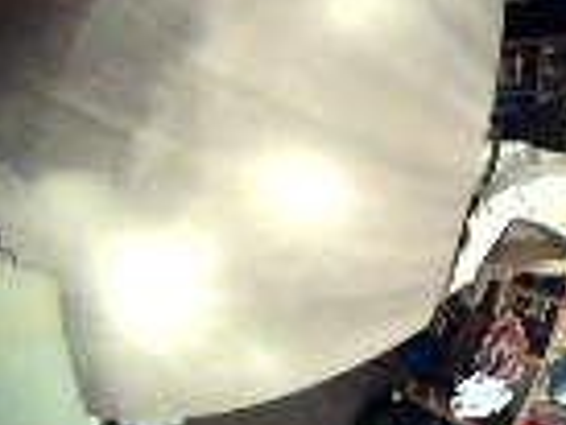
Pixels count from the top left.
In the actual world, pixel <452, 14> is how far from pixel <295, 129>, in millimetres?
approximately 316 mm

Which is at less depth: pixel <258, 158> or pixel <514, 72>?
pixel <258, 158>

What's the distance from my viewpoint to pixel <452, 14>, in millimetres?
approximately 345 mm

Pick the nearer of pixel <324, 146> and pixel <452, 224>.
pixel <324, 146>

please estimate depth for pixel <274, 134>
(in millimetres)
approximately 289 mm

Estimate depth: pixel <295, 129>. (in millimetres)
approximately 297 mm

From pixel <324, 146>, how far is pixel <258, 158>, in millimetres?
approximately 72 mm

